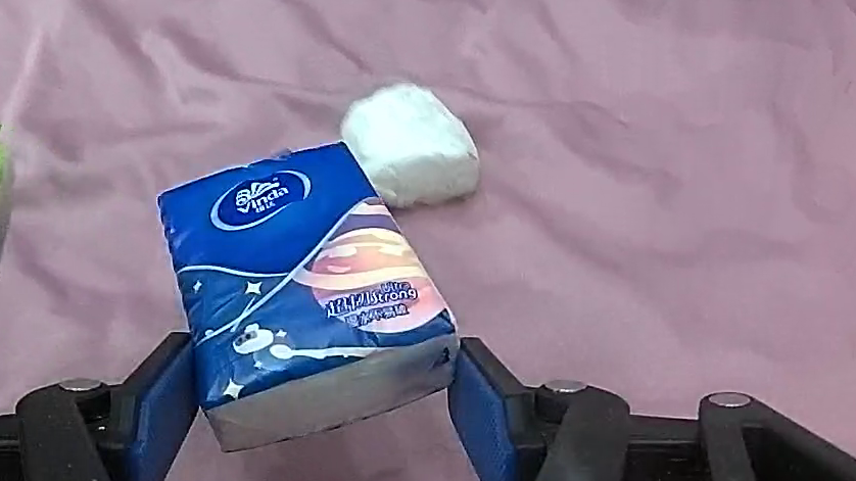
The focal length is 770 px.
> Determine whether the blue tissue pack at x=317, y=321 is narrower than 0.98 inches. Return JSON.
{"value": false}
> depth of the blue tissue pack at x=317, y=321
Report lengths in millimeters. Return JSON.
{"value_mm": 133}
